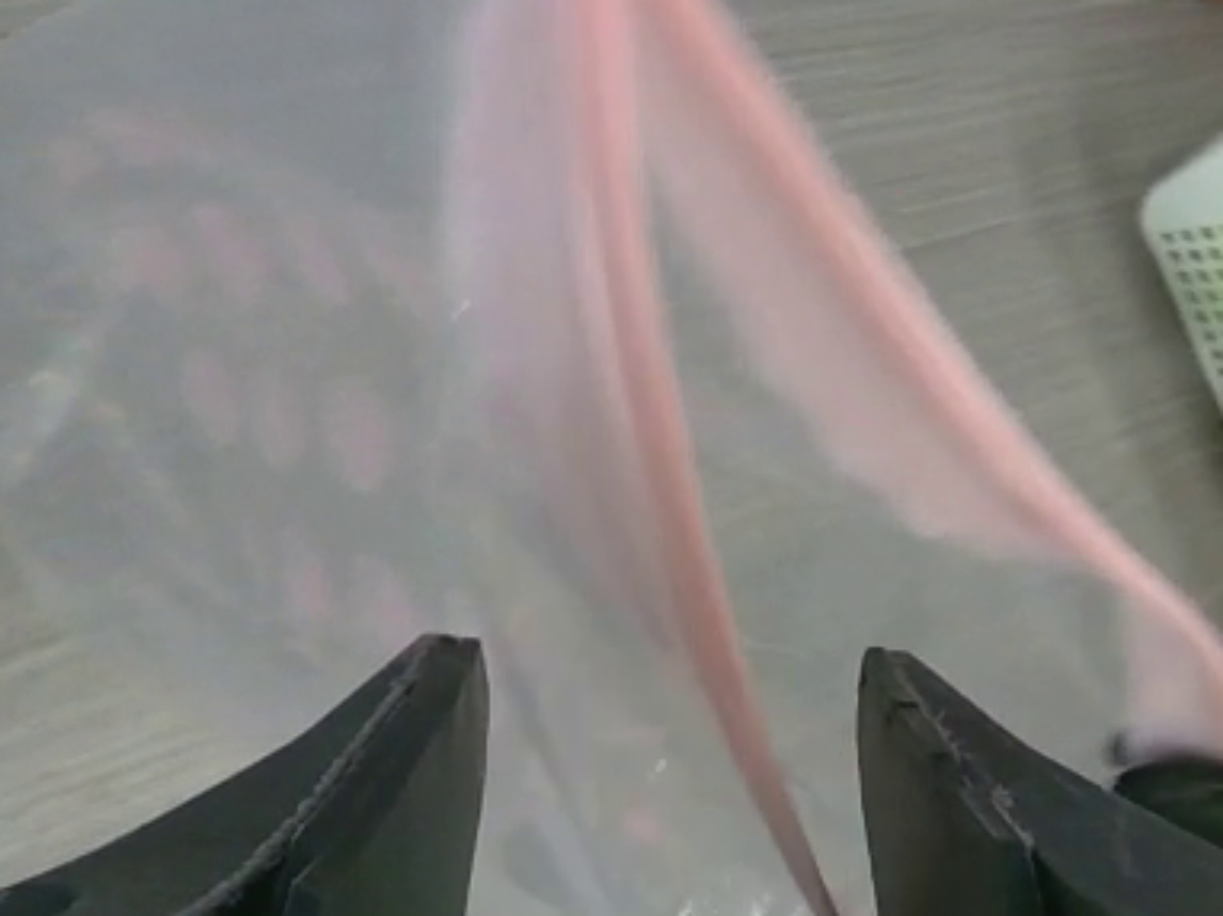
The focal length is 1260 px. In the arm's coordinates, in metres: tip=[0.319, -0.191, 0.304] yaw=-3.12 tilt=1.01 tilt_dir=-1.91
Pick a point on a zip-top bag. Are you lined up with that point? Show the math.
Zip-top bag: at (216, 376)
Where the gripper would land if lowered straight down: (238, 602)
Gap right in the image ≈ -0.007 m
Gap up in the image ≈ 0.070 m
Image right, in the arm's axes = (cos(yaw), sin(yaw)) = (cos(-3.12), sin(-3.12)) = (-1.000, -0.022)
Image up, in the arm's axes = (-sin(yaw), cos(yaw)) = (0.022, -1.000)
Move = gap right · image right + gap up · image up = -0.007 · (-1.000, -0.022) + 0.070 · (0.022, -1.000) = (0.009, -0.070) m
New position = tip + move = (0.319, -0.191) + (0.009, -0.070) = (0.328, -0.261) m
Length of the move = √(0.009² + (-0.070)²) = 0.071 m
Lined up (within 0.02 m)? 0.071 ≥ 0.02, so no
